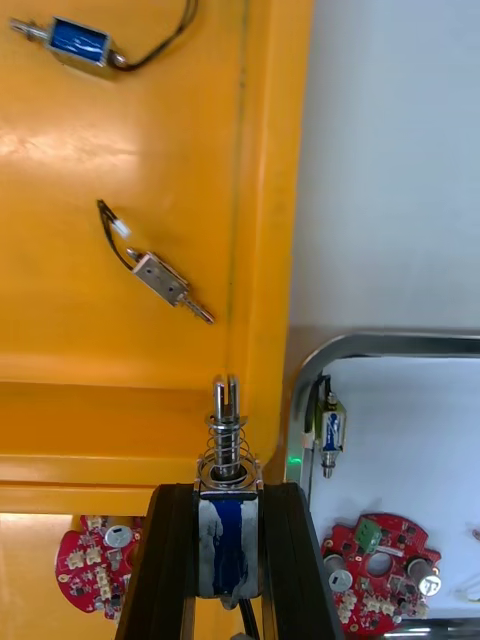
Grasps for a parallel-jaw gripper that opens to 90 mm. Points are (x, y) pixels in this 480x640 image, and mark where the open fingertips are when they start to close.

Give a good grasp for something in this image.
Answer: [[348, 519], [381, 543]]

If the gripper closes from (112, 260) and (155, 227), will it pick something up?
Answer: No

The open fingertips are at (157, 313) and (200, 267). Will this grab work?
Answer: Yes

